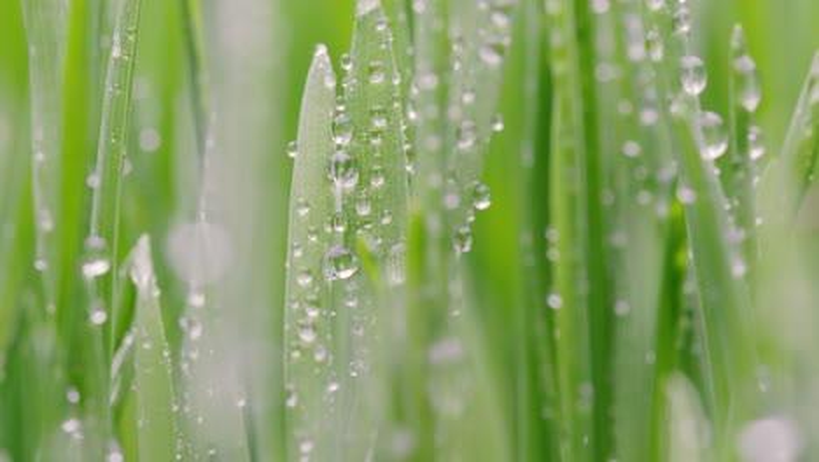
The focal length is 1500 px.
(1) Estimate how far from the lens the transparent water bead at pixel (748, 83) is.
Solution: 11.2 cm
